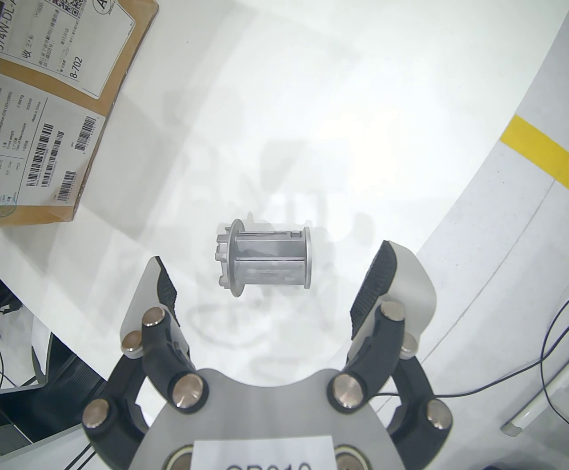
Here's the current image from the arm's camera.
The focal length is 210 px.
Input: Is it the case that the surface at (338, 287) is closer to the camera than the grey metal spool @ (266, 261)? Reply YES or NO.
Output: NO
